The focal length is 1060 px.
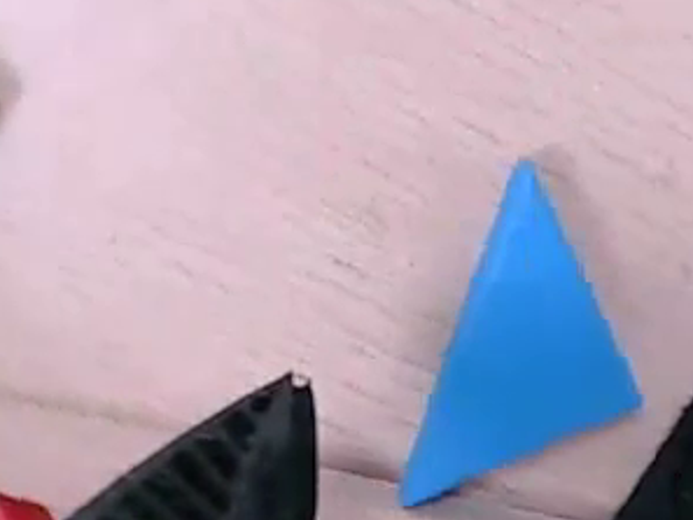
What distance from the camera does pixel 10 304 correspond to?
145 millimetres

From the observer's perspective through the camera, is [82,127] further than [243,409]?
Yes

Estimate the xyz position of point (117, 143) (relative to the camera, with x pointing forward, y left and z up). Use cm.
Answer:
(13.8, 2.9, 1.5)

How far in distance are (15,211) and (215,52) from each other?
0.113 ft

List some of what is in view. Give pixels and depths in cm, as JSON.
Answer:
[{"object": "light blue triangle", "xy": [523, 348], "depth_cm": 13.3}]

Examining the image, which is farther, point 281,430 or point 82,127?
point 82,127

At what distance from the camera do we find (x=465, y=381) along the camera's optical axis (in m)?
0.14

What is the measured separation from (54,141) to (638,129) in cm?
7.4

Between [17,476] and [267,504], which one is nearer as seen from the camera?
[267,504]

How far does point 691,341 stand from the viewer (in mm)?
137

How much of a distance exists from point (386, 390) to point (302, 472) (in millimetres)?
27

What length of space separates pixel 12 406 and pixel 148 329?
0.075 feet

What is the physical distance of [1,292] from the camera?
0.475 feet

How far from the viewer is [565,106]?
131 mm

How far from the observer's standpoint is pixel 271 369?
0.14 meters

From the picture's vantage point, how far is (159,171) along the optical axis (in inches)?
5.44

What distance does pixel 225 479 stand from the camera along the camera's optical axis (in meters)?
0.11

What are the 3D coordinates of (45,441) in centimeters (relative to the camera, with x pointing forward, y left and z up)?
(15.0, 4.2, -2.5)
